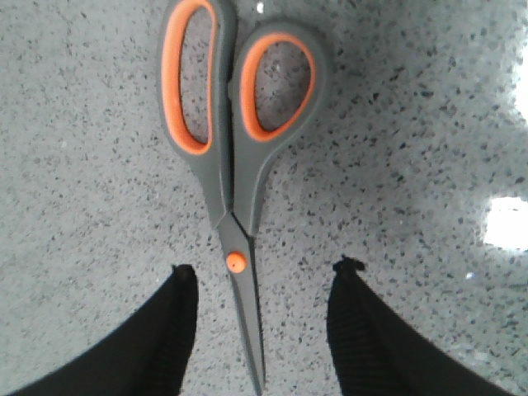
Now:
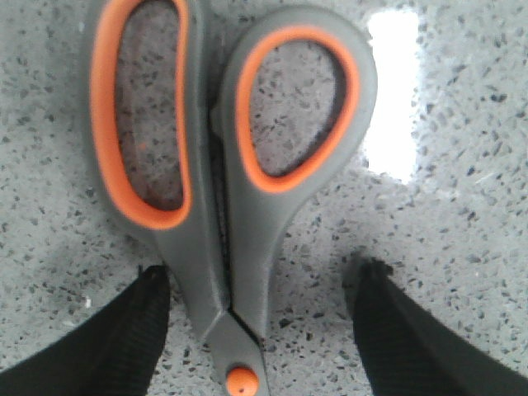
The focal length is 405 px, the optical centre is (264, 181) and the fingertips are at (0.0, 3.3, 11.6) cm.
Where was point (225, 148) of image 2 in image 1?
[233, 109]
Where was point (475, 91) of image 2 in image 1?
[410, 87]
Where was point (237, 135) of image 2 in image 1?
[240, 102]
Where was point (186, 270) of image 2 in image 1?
[208, 182]
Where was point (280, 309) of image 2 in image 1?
[266, 221]
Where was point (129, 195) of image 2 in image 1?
[181, 130]
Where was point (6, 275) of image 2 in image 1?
[115, 170]
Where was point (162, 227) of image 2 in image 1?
[195, 154]
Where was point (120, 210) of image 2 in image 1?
[174, 141]
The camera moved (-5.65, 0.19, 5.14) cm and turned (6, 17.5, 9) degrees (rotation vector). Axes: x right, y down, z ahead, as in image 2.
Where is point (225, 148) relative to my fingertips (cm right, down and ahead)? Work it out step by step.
Match in image 1: (233, 109)
Lens distortion: small
With the camera's turn undone = (233, 109) rotated by (-6, -17.5, -9) degrees = (94, 165)
Disparity in x = 94 − 225 = -131 px
Pixels from centre = 94 − 264 = -170 px
Depth = (focal length × move right − pixels from centre × move ahead) / disparity = (405 × (-5.65) − (-170) × 5.14) / (-131) = (-2288.25 − (-873.8)) / (-131) = -1414.45 / (-131) = 10.8 cm
Right of the camera = (x − centre x) × depth / focal length = (225 − 264) × 10.8 / 405 = -1.0 cm
Down from the camera = (y − centre y) × depth / focal length = (148 − 181) × 10.8 / 405 = -0.9 cm
Offset = (right, down, depth) − fingertips = (-1.0, -0.9, 10.8) − (0.0, 3.3, 11.6) = (-1.0, -4.2, -0.8) cm
Is that point where the fingertips would close? no
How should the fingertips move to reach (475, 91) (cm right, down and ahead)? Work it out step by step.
Match in image 1: (410, 87)
Lens distortion: small
With the camera's turn undone = (410, 87) rotated by (-6, -17.5, -9) degrees = (268, 124)
Disparity in x = 268 − 475 = -207 px
Pixels from centre = 268 − 264 = 4 px
Depth = (focal length × move right − pixels from centre × move ahead) / disparity = (405 × (-5.65) − 4 × 5.14) / (-207) = (-2288.25 − 20.56) / (-207) = -2308.81 / (-207) = 11.2 cm
Right of the camera = (x − centre x) × depth / focal length = (475 − 264) × 11.2 / 405 = 5.8 cm
Down from the camera = (y − centre y) × depth / focal length = (91 − 181) × 11.2 / 405 = -2.5 cm
Offset = (right, down, depth) − fingertips = (5.8, -2.5, 11.2) − (0.0, 3.3, 11.6) = (5.8, -5.8, -0.4) cm
Is that point where the fingertips would close? no
